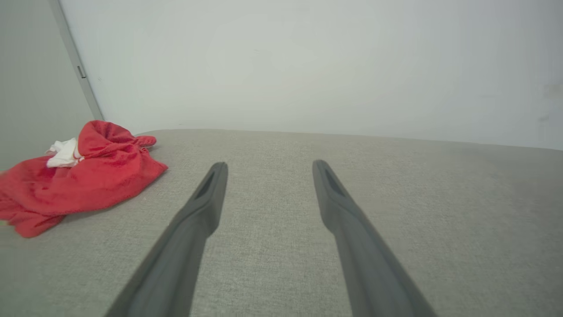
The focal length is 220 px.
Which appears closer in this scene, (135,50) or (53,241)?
(53,241)

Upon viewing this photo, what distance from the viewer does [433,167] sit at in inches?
13.78

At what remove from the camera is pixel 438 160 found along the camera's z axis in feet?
1.209

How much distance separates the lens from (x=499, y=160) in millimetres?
374

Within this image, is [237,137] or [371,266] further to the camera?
[237,137]

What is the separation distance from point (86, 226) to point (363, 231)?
31.9 centimetres

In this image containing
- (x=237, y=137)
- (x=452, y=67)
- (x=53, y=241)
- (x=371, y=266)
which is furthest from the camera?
(x=452, y=67)

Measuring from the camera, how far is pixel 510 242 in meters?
0.223

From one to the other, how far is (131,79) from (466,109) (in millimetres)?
1011

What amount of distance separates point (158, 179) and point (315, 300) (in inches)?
10.64

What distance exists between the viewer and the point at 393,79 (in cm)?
59.1

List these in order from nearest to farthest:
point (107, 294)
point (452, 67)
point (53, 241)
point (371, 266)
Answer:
point (371, 266) < point (107, 294) < point (53, 241) < point (452, 67)

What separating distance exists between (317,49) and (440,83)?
14.01 inches

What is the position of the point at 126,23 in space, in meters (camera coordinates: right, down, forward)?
(-0.433, -0.356, 0.575)

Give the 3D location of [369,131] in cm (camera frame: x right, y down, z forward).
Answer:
(27.3, -6.0, 66.6)

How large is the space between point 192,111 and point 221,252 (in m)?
0.568

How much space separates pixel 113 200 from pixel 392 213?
350 mm

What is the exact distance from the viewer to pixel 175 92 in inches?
26.04

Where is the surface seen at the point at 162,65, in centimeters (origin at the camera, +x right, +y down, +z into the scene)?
(-35.0, -25.2, 62.5)

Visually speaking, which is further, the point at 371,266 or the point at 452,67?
the point at 452,67

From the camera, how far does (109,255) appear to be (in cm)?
21.4

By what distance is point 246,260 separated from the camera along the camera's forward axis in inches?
8.32

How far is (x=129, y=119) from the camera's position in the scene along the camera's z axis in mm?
721
